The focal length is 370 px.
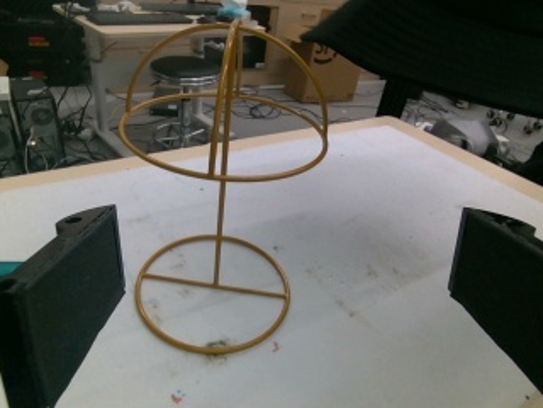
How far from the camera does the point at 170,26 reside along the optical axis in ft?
4.969

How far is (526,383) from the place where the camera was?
13.55 inches

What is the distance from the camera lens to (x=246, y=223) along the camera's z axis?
1.558 ft

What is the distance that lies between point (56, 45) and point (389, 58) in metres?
2.757

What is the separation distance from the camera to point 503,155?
2.091 metres

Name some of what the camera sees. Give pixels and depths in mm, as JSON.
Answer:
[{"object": "stand", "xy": [221, 225], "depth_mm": 333}]

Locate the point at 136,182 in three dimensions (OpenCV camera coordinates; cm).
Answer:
(-19.5, -3.1, 51.8)

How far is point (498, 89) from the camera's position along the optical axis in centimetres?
25.3

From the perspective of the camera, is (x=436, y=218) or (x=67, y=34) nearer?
(x=436, y=218)

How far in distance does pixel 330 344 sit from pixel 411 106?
3.157 metres

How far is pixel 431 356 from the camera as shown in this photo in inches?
13.78

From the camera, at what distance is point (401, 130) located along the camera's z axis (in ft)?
2.851

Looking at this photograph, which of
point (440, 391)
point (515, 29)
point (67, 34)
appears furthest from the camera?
point (67, 34)

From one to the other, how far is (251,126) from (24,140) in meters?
1.295

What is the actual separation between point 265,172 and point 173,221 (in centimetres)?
19.4

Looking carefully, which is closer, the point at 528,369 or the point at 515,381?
the point at 528,369

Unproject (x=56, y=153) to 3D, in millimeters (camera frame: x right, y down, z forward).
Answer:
(-966, -225, 1586)

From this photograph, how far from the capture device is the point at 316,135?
0.754m
